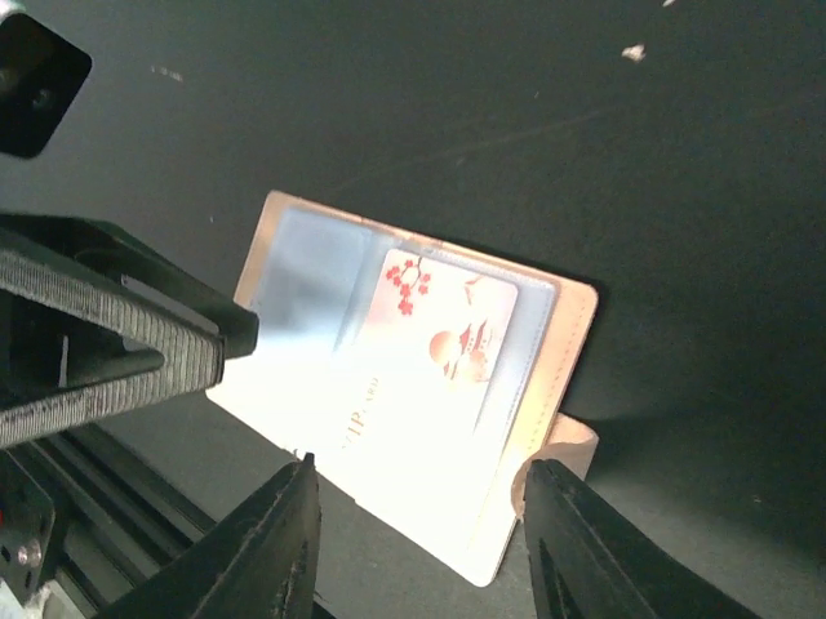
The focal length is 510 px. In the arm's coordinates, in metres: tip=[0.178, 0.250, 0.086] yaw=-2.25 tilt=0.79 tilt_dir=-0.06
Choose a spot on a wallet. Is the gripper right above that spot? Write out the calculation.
Wallet: pixel (411, 364)
Going straight down, the gripper lands at: (541, 450)
Gap right in the picture: about -0.047 m
Gap up in the picture: about 0.029 m
Picture right, in the arm's axes = (cos(yaw), sin(yaw)) = (cos(-2.25), sin(-2.25)) = (-0.628, -0.778)
Picture up, in the arm's axes = (-sin(yaw), cos(yaw)) = (0.778, -0.628)
Move = gap right * picture right + gap up * picture up = -0.047 * (-0.628, -0.778) + 0.029 * (0.778, -0.628) = (0.052, 0.018) m
New position = tip + move = (0.178, 0.250) + (0.052, 0.018) = (0.230, 0.268) m
Distance to move = sqrt(0.052^2 + 0.018^2) = 0.055 m
Lined up (within 0.02 m)? 0.055 >= 0.02, so no
